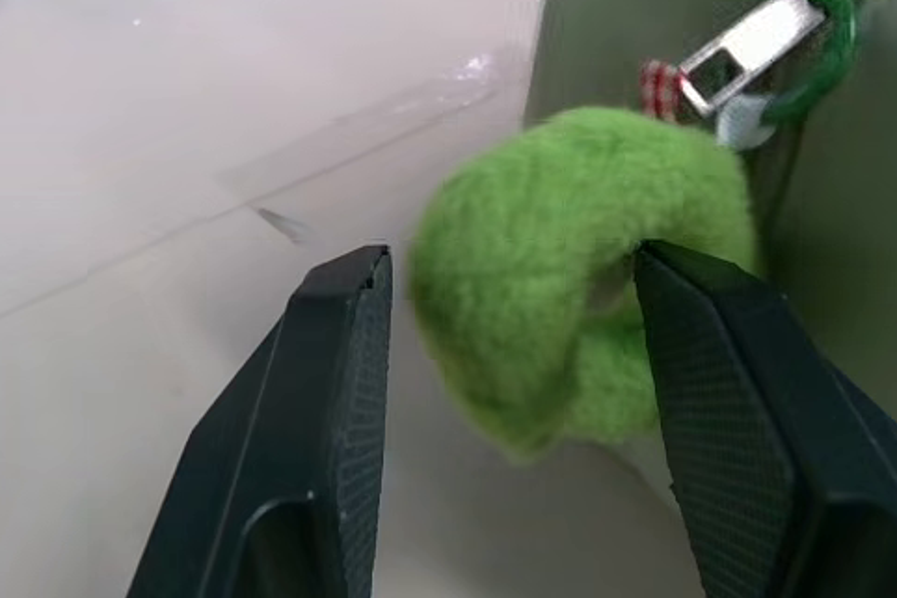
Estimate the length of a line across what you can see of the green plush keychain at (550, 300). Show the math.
Actual size ≈ 4.9 cm
Endpoints: (470, 421), (669, 122)
Size in the image = sqrt((669 - 470)^2 + (421 - 122)^2) = 359 px
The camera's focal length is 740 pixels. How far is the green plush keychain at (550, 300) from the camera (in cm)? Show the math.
Depth = focal length * actual size / size in the image = 740 * 4.9 / 359 = 10.1 cm
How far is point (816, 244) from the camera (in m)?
0.104
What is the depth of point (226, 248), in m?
0.257
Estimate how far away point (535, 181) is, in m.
0.089
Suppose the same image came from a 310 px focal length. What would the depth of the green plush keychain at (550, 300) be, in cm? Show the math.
Depth = focal length * actual size / size in the image = 310 * 4.9 / 359 = 4.2 cm
